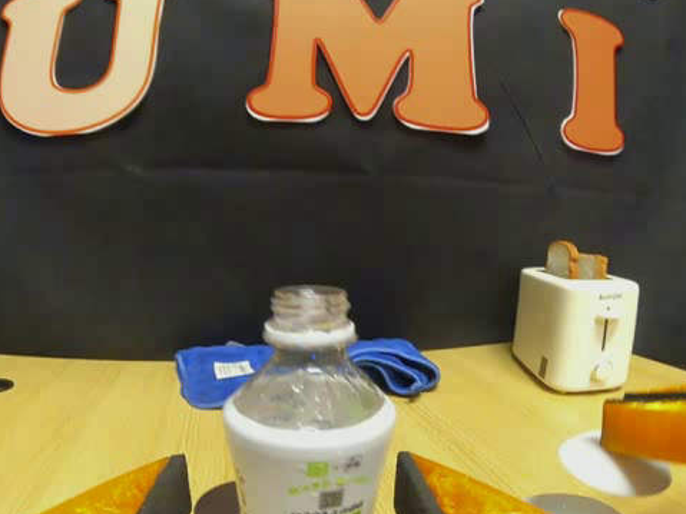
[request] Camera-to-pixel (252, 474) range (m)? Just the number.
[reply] 0.14
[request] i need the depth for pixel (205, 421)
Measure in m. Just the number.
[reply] 0.42
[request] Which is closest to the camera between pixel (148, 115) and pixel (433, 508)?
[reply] pixel (433, 508)
